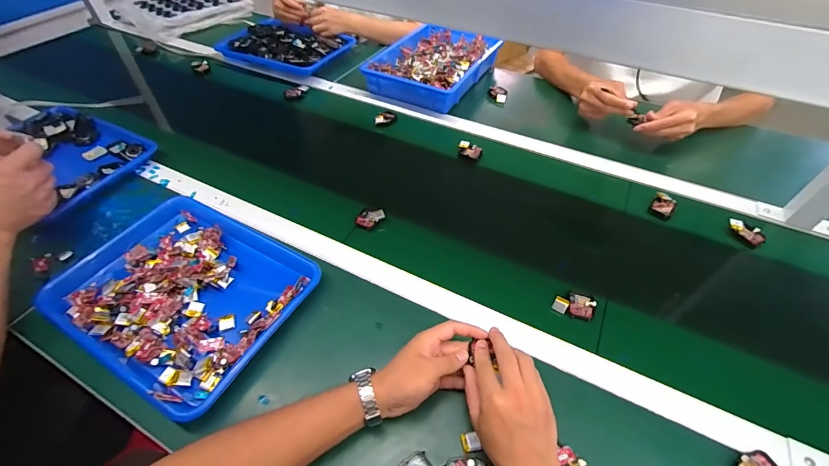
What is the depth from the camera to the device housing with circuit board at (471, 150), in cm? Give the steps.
Opposite edges: (458, 145), (481, 156)
True span across the view ≈ 5.5 cm
Apparent span = √((481 − 458)² + (156 − 145)²) = 25 px
Focal length ≈ 370 px
Distance = focal length × true span / apparent span = 370 × 5.5 / 25 = 81.4 cm
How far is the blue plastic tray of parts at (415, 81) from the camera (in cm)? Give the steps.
Opposite edges: (361, 71), (502, 42)
True span across the view ≈ 37.9 cm
Apparent span = √((502 − 361)² + (71 − 42)²) = 144 px
Distance = focal length × true span / apparent span = 370 × 37.9 / 144 = 97.4 cm
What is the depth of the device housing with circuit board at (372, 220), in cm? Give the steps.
Opposite edges: (355, 218), (384, 218)
True span across the view ≈ 5.1 cm
Apparent span = 384 − 355 = 29 px
Distance = focal length × true span / apparent span = 370 × 5.1 / 29 = 65.1 cm
